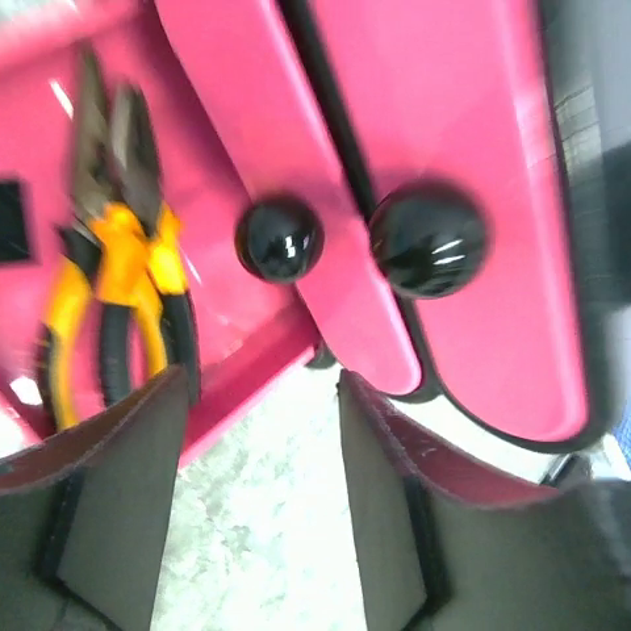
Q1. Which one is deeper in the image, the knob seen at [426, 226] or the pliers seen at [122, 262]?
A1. The pliers.

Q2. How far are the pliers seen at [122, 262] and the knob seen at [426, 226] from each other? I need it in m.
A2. About 0.116 m.

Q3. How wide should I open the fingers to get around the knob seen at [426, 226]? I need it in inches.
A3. About 1.1 in.

